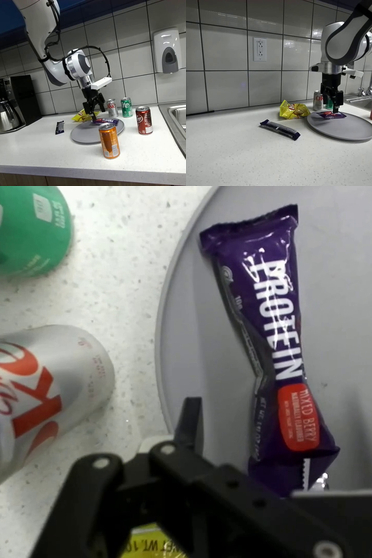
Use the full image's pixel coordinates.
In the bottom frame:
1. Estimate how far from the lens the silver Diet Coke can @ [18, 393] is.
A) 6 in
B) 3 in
A) 6 in
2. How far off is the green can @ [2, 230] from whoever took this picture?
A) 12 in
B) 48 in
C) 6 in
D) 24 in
C) 6 in
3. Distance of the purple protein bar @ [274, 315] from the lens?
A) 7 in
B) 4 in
A) 7 in
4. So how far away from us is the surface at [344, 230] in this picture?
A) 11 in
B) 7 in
B) 7 in
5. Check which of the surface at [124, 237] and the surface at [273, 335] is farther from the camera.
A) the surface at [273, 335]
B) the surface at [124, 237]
B) the surface at [124, 237]
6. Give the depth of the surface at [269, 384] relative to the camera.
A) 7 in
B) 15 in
A) 7 in
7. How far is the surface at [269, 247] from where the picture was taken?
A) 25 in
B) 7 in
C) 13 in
B) 7 in
